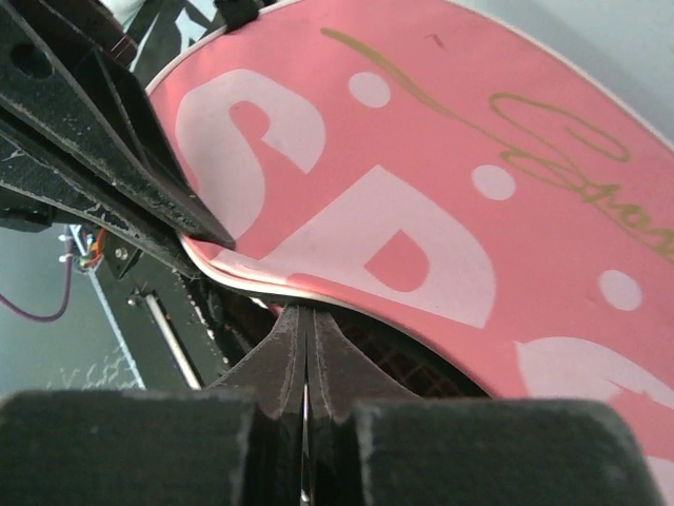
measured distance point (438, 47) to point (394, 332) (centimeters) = 17.0
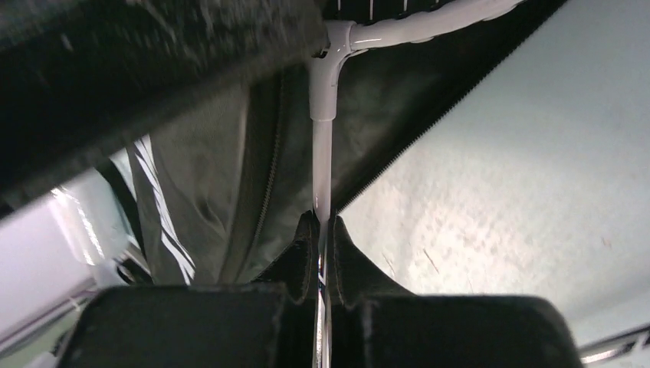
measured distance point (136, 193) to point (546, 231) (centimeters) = 37.7
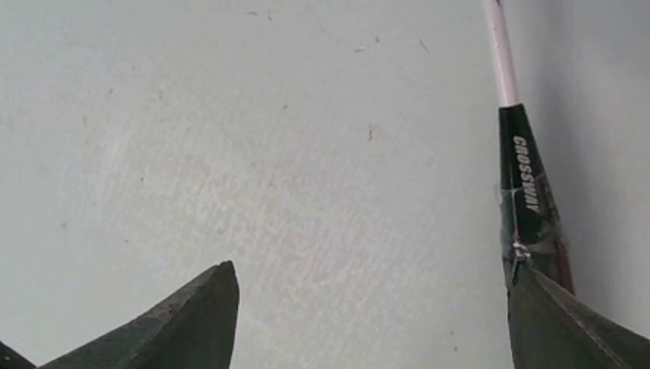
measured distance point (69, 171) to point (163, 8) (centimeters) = 9.7
